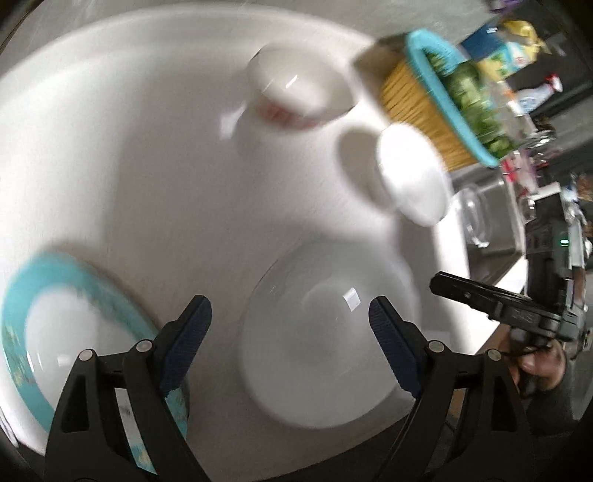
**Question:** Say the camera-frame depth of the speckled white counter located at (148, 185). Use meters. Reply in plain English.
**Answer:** Looks like 0.17 m.

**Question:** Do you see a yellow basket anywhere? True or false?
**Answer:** true

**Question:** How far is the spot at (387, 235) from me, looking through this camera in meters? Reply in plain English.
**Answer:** 0.25 m.

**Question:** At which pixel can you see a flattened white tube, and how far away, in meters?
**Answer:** I don't see the flattened white tube anywhere in the frame.

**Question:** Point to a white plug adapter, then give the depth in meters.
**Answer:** This image doesn't seem to have a white plug adapter in it.

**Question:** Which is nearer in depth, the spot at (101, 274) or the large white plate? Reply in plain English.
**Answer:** The spot at (101, 274) is closer to the camera.

